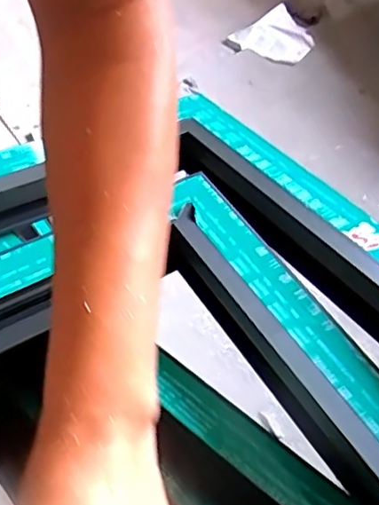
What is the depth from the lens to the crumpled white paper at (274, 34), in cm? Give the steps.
Opposite edges: (226, 45), (286, 7)
Actual span parallel to the image plane ≈ 19.4 cm
Span in pixels = √((286 - 226)² + (45 - 7)²) = 71 px
Focal length ≈ 580 px
Depth = focal length × actual span / span in pixels = 580 × 19.4 / 71 = 158.5 cm
